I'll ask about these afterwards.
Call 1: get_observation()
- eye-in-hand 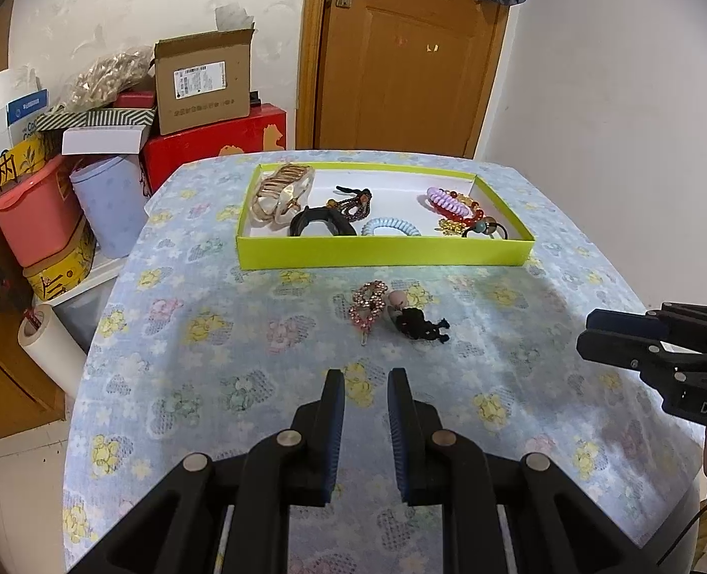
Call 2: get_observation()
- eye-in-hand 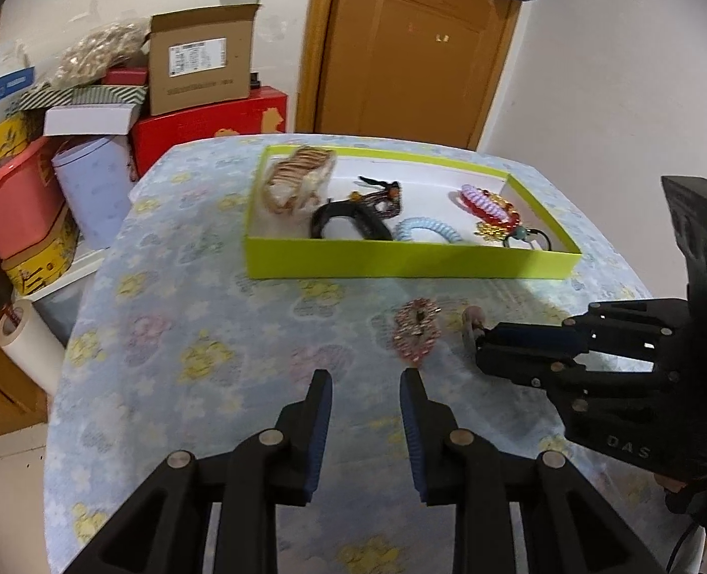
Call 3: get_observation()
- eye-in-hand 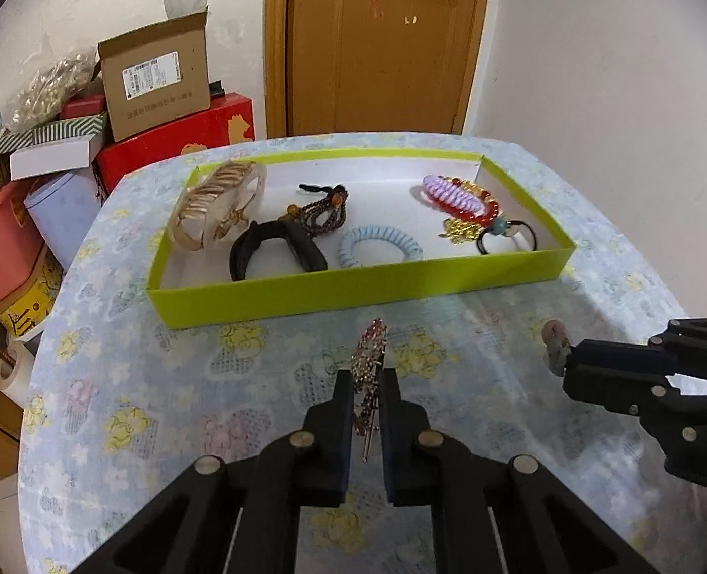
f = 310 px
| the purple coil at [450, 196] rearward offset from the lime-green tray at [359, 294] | 7.1 cm |
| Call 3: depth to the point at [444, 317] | 17.4 cm |
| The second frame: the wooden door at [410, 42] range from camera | 78.9 cm |
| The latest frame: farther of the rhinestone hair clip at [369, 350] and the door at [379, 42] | the door |
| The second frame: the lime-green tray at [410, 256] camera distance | 19.6 cm |
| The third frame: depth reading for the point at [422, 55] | 88.7 cm |
